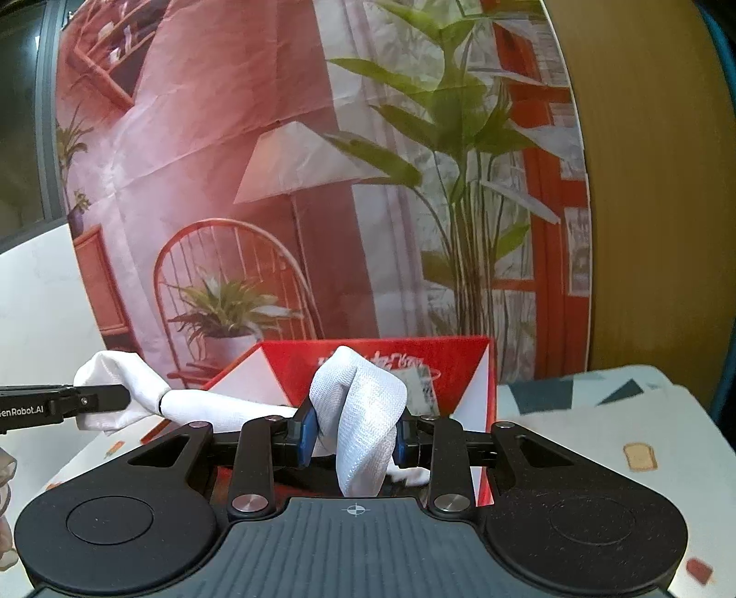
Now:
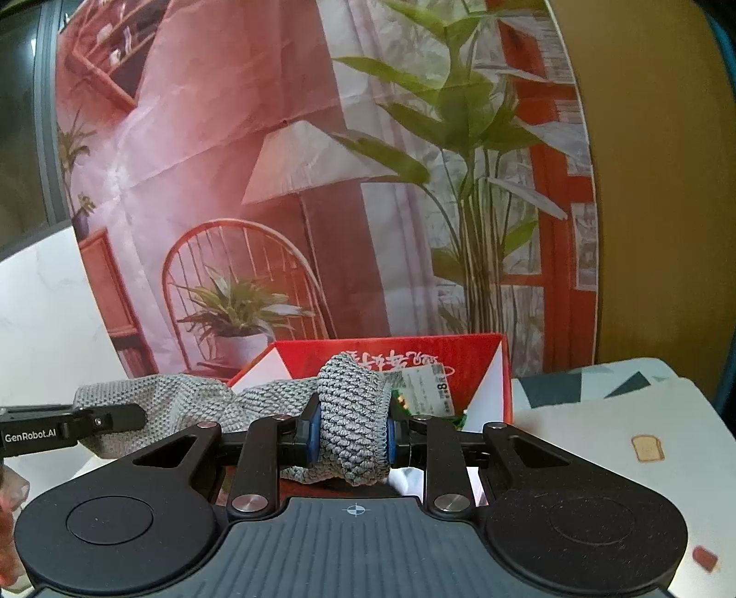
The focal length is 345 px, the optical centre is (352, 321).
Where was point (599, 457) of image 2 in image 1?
hidden
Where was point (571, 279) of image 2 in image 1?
[564, 284]
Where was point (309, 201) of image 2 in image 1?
[300, 202]
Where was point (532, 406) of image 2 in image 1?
[522, 412]
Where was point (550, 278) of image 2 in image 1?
[542, 283]
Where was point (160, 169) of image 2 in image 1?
[154, 168]
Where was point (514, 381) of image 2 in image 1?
[502, 387]
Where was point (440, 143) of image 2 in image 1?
[432, 145]
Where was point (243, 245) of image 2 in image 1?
[233, 246]
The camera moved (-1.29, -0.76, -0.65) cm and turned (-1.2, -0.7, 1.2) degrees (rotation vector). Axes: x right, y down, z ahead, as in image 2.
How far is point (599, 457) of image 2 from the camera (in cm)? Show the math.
Match in image 1: hidden, so can't triangulate
Depth ~ 28.7 cm
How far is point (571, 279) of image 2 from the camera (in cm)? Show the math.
Match in image 1: (564, 284)
Lens distortion: too large to triangulate
Depth ~ 49.2 cm
